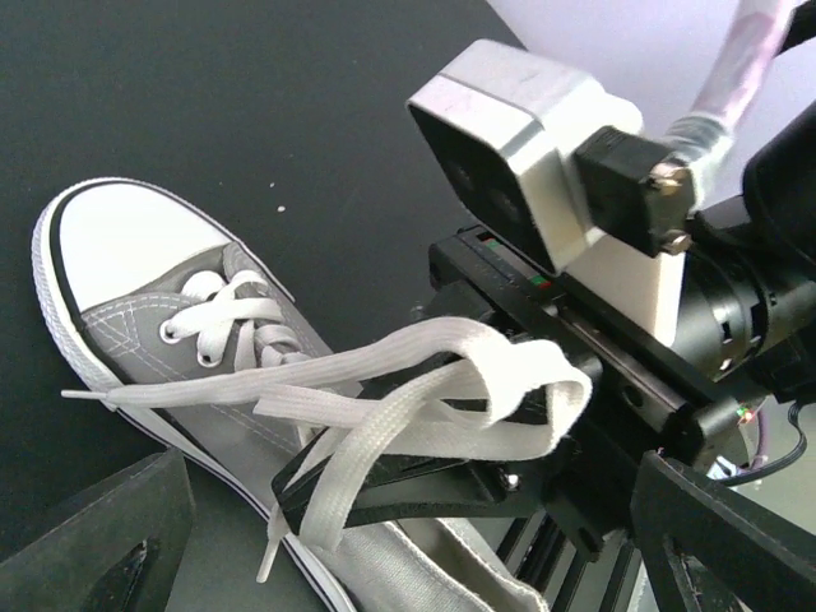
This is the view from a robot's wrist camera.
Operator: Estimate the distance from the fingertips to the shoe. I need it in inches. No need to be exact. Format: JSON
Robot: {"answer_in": 5}
